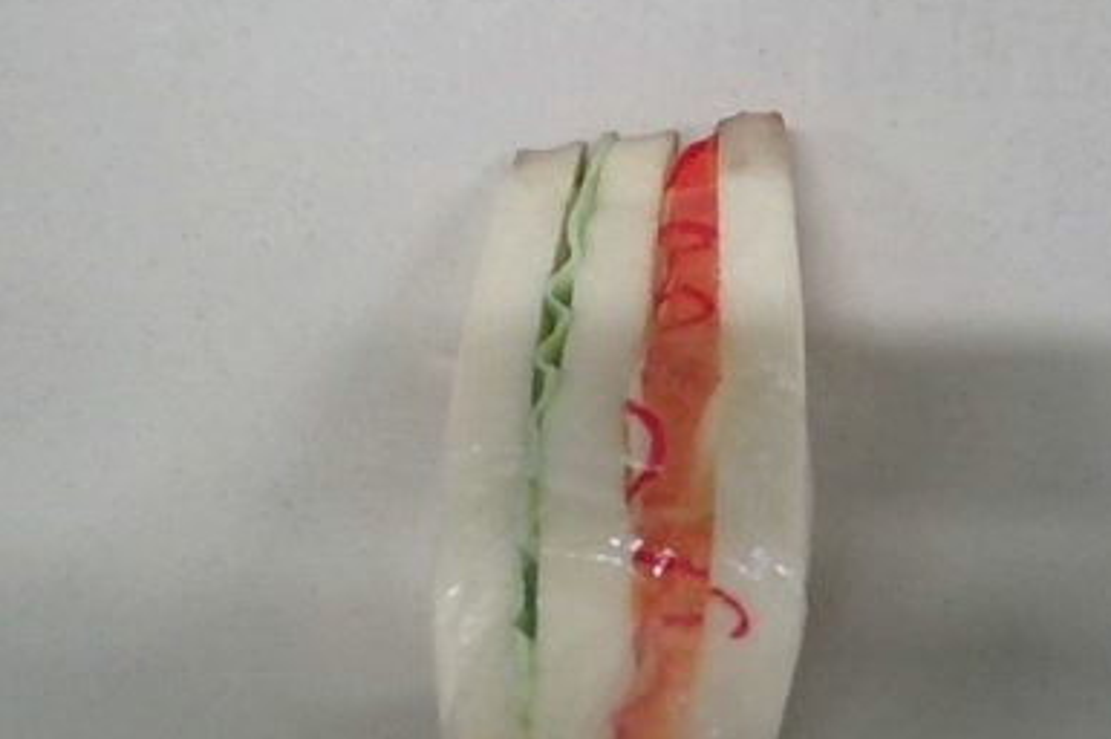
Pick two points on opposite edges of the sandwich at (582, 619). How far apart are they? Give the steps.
Actual size ≈ 4.3 cm
Edges: (435, 612), (803, 631)
Apparent size = sqrt((803 - 435)^2 + (631 - 612)^2) = 368 px
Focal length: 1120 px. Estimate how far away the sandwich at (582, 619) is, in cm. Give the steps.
Distance = focal length * actual size / apparent size = 1120 * 4.3 / 368 = 13.1 cm
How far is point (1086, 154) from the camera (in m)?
0.191
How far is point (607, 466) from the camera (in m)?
0.137
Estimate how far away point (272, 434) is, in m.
0.204
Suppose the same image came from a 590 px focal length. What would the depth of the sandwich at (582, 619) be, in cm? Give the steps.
Distance = focal length * actual size / apparent size = 590 * 4.3 / 368 = 6.9 cm
